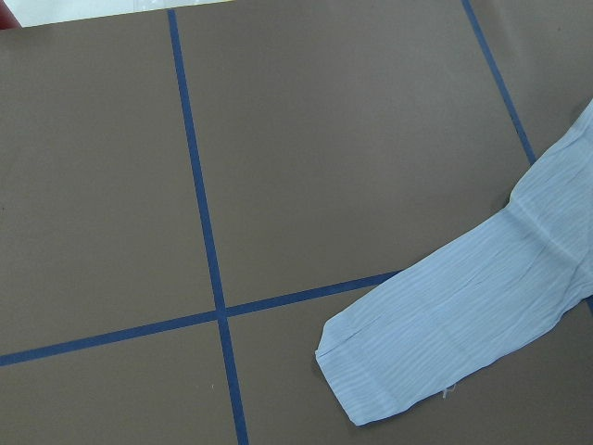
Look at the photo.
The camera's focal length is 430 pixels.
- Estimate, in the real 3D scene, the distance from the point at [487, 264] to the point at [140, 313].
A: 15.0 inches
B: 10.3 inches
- A: 15.0 inches
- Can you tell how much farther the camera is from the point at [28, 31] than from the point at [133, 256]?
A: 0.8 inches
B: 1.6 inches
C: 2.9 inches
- C: 2.9 inches
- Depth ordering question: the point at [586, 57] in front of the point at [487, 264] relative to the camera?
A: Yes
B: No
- B: No
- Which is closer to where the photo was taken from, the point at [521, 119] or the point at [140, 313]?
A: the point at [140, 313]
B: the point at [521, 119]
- A: the point at [140, 313]
